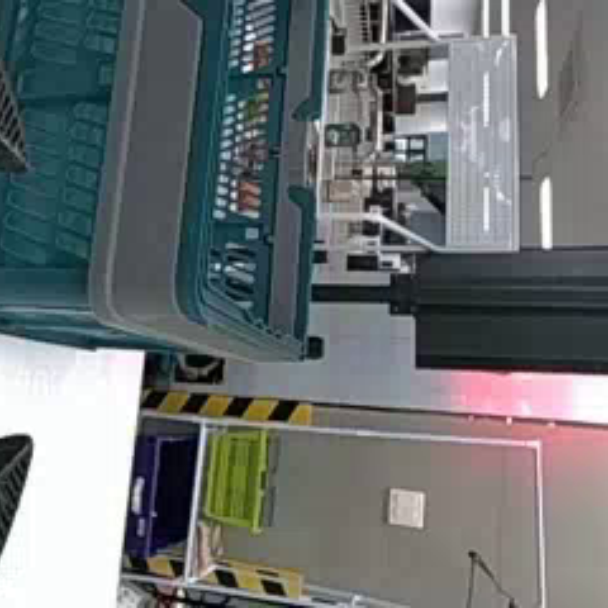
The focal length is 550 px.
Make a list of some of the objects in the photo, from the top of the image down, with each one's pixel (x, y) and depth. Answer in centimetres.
1. green plastic crate: [239, 464]; 189.0 cm
2. purple plastic crate: [160, 502]; 194.8 cm

